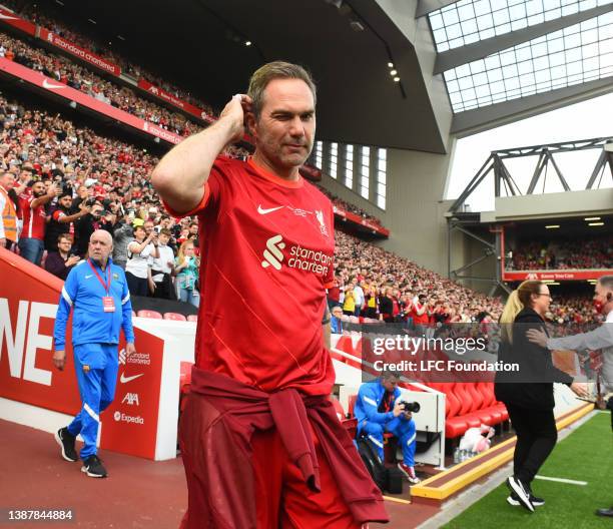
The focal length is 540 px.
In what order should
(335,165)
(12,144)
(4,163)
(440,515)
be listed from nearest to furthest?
1. (440,515)
2. (4,163)
3. (12,144)
4. (335,165)

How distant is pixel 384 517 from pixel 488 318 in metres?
15.4

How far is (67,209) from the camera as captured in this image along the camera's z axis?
714cm

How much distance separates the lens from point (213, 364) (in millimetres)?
1515

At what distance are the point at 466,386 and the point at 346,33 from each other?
2143 cm

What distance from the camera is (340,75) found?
3058 centimetres

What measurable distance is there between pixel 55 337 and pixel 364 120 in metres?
33.1

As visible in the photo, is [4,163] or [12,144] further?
[12,144]

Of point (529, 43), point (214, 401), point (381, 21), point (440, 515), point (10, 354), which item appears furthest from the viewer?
point (529, 43)

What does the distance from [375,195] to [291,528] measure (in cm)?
3826

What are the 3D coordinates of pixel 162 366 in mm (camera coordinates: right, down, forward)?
(-1242, 878, 4699)

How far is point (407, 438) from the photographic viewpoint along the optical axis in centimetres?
626

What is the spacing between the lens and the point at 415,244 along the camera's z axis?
36.7 meters

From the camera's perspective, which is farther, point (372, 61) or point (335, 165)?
point (335, 165)

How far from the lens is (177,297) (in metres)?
8.63

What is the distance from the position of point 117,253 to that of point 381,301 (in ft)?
27.6

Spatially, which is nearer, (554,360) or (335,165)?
(554,360)

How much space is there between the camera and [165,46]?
96.3 ft

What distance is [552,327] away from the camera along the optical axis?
5113mm

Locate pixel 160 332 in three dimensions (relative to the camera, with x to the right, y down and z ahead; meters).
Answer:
(-1.31, 0.61, 4.89)

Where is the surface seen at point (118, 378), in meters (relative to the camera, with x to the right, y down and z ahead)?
(-1.73, 1.05, 5.01)

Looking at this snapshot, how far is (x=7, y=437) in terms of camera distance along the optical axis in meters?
4.71

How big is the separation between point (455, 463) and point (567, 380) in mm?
3149
